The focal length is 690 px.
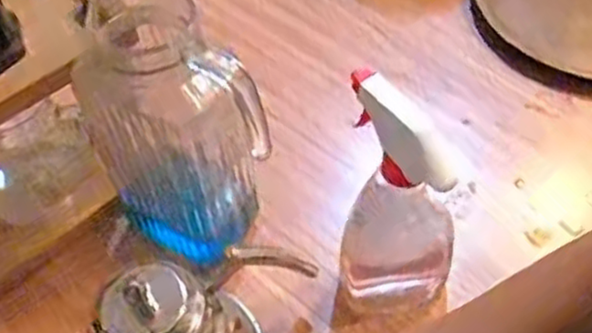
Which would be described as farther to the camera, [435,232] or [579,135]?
[579,135]

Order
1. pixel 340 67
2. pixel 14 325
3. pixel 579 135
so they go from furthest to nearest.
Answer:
pixel 340 67 > pixel 579 135 > pixel 14 325

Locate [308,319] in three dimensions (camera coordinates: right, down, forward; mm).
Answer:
(11, 132, 603)

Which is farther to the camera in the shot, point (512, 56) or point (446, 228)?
point (512, 56)

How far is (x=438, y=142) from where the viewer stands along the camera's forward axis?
71.5cm

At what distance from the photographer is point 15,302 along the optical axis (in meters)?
0.617

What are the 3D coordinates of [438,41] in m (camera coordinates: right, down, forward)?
(0.167, -0.147, 0.810)

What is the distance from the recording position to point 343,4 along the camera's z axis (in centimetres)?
85.8

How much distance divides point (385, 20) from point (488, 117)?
0.184 metres

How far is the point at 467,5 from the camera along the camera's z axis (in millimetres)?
828

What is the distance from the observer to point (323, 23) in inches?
32.81

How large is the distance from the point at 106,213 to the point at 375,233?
0.253 meters

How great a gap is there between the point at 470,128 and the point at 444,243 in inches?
8.43

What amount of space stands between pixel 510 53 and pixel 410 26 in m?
0.122

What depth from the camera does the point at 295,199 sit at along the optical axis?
2.244 feet

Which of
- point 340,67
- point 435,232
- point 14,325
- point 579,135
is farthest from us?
point 340,67

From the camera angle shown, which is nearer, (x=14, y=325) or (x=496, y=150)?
(x=14, y=325)

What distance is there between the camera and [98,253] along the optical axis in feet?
2.073

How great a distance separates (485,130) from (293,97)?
0.210 metres

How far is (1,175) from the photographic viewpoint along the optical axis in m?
0.617

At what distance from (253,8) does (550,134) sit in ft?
1.278

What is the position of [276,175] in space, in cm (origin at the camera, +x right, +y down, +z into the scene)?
(-2.0, 0.9, 70.3)

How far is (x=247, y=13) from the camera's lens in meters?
0.859
